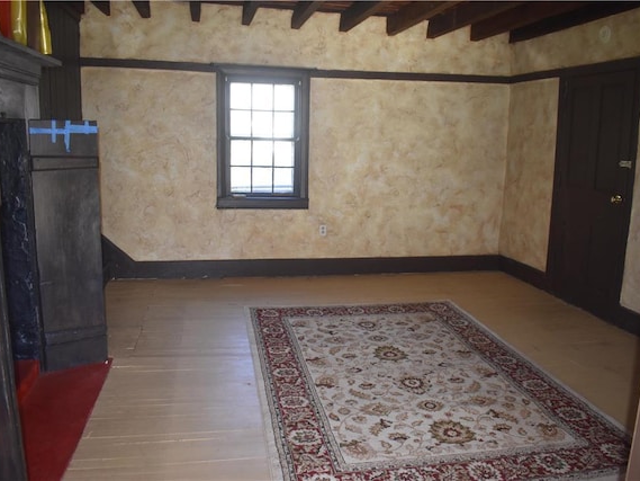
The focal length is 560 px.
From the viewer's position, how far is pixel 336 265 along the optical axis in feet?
21.2

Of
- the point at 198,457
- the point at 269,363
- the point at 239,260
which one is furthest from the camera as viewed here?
the point at 239,260

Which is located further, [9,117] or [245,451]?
[9,117]

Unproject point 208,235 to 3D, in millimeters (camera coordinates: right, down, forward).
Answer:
(-1211, -49, 6122)

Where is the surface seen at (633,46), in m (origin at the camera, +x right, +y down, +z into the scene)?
(2.63, -1.62, 4.67)

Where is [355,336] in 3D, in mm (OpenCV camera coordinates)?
(288, 765, 4485)

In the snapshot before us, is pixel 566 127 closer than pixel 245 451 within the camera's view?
No

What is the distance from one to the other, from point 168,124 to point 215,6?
129cm

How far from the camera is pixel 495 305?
5392mm

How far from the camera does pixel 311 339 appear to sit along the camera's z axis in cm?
438

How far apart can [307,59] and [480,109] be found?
2.09 metres

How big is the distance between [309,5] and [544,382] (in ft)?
11.9

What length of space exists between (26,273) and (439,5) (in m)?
3.82

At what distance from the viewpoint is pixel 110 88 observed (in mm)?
5712

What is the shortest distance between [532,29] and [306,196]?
117 inches

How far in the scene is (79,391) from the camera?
3436 millimetres

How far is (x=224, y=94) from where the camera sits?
5.94 metres

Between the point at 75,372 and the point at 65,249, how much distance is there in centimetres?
81

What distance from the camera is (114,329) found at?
454 centimetres

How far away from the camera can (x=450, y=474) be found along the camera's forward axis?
2656mm

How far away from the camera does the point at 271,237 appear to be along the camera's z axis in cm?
627

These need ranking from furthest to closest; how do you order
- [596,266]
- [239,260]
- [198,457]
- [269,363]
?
1. [239,260]
2. [596,266]
3. [269,363]
4. [198,457]

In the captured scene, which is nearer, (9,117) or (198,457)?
(198,457)
